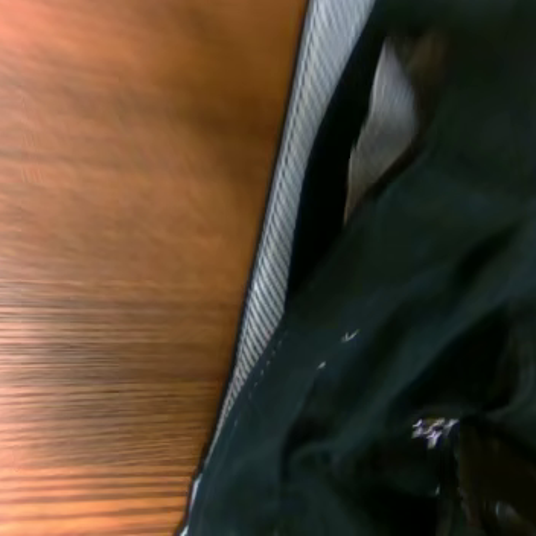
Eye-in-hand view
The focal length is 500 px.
From the fingertips, how far forward (along the gripper axis) is the black fabric near (515, 262)? No need to be exact. Use a full sentence.
To be level with the black fabric near (515, 262), the gripper must still advance 8 cm.

How much lateral travel brings the tool tip in line with the black fabric near (515, 262)? No need to be exact. Use a full sentence.
Compared with the fingertips, the black fabric near (515, 262) sits off to the side by 11 cm to the right.

